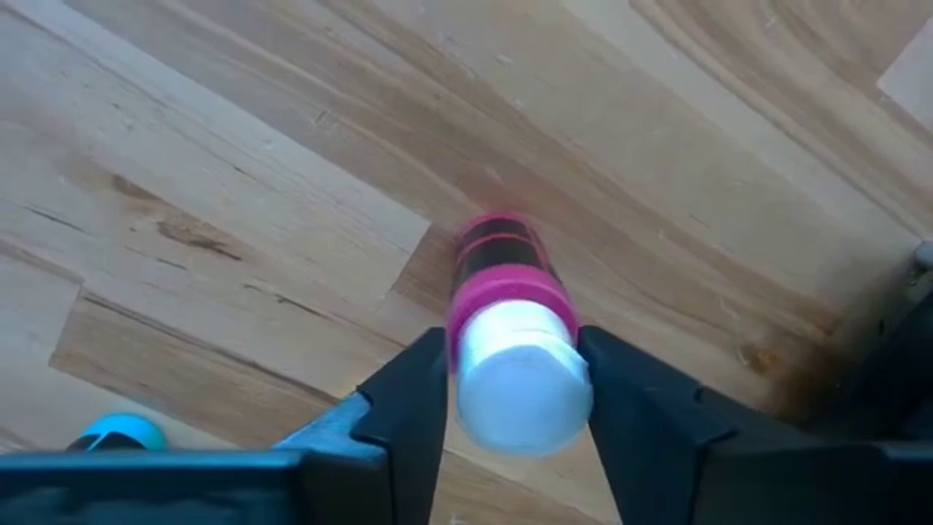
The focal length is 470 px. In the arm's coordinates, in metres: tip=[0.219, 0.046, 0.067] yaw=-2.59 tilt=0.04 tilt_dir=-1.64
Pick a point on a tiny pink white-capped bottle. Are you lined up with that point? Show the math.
Tiny pink white-capped bottle: at (502, 315)
Going straight down, the gripper lands at: (521, 342)
Error right in the image: about -0.005 m
Error up in the image: about 0.010 m
Image right, in the arm's axes = (cos(yaw), sin(yaw)) = (cos(-2.59), sin(-2.59)) = (-0.852, -0.524)
Image up, in the arm's axes = (-sin(yaw), cos(yaw)) = (0.524, -0.852)
Move = error right * image right + error up * image up = -0.005 * (-0.852, -0.524) + 0.010 * (0.524, -0.852) = (0.010, -0.006) m
Target = tip + move = (0.219, 0.046) + (0.010, -0.006) = (0.229, 0.040) m
Distance to move = sqrt(0.010^2 + (-0.006)^2) = 0.012 m
Lined up (within 0.02 m)? 0.012 < 0.02, so yes
